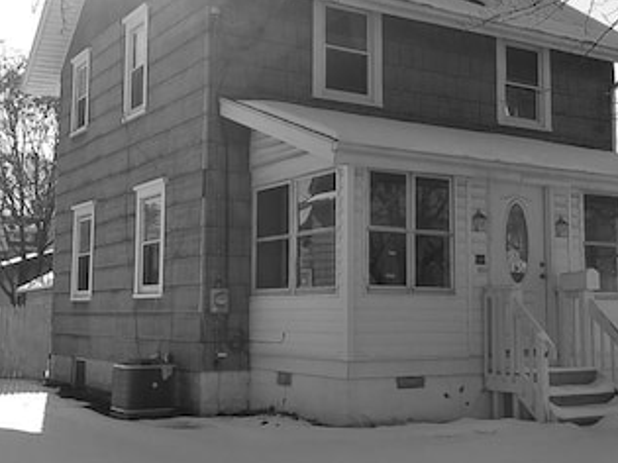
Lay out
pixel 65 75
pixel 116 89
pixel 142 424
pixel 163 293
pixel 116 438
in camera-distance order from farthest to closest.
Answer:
pixel 65 75 > pixel 116 89 > pixel 163 293 > pixel 142 424 > pixel 116 438

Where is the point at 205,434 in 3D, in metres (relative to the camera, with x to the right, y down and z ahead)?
(-1.06, 2.08, 9.33)

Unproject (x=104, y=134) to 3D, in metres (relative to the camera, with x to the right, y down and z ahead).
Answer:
(-3.43, -1.65, 15.23)

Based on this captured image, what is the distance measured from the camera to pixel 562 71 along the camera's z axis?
14202 mm

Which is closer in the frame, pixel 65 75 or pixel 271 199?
pixel 271 199

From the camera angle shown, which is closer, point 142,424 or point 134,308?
point 142,424

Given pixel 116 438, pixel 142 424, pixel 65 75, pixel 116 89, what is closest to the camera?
pixel 116 438

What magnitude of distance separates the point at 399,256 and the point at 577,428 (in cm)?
276

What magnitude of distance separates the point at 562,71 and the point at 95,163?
8077mm

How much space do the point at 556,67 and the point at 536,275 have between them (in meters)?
4.40

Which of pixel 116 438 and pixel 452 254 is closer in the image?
pixel 116 438

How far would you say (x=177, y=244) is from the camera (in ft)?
39.8

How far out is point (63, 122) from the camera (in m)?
17.5

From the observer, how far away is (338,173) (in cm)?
1012

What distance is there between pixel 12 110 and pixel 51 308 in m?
19.0

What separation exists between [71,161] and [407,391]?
907 cm

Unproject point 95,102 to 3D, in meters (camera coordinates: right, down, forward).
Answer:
(-3.73, -2.26, 15.78)

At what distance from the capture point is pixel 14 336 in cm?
1857

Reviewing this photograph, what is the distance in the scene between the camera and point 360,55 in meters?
12.6

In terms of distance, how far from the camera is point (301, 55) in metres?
12.2

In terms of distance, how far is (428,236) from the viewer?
10598 millimetres

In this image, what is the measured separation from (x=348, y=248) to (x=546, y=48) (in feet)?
20.1

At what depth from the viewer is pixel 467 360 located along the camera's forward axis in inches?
418
